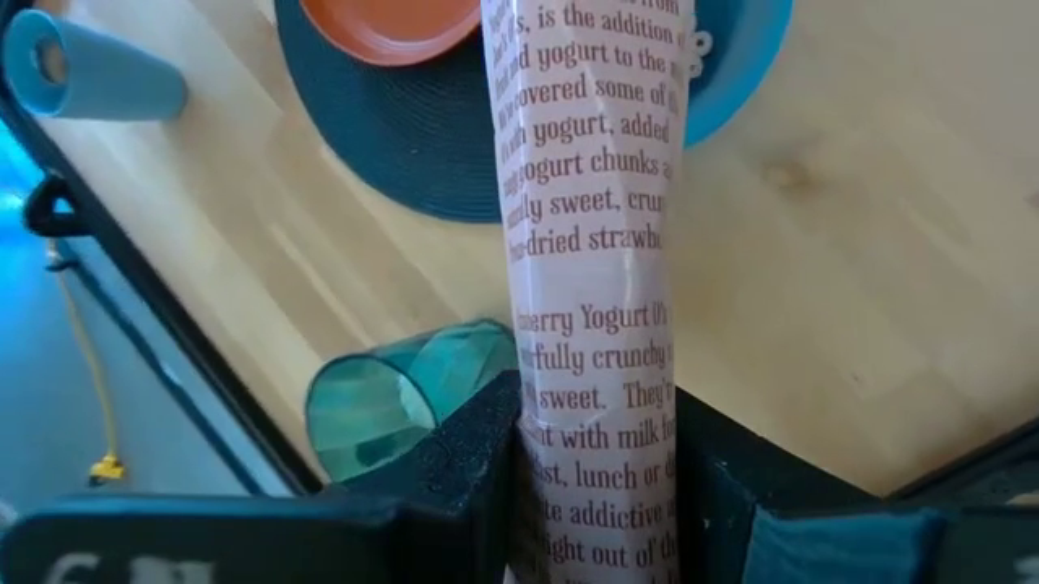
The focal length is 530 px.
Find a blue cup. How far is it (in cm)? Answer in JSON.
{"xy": [114, 83], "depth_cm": 43.4}
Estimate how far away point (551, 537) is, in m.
0.073
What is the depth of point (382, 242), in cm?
45.3
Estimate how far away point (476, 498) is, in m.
0.060
